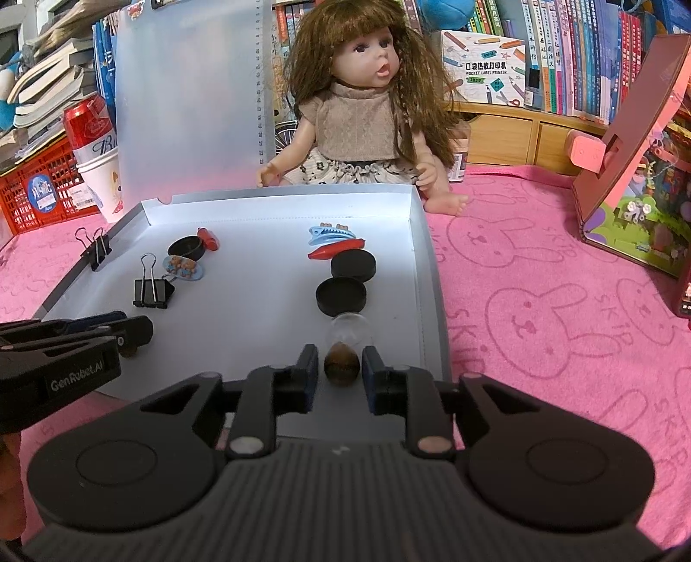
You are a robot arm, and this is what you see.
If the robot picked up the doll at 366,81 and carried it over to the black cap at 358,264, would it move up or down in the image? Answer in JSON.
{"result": "down"}
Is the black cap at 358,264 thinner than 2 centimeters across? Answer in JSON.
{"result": false}
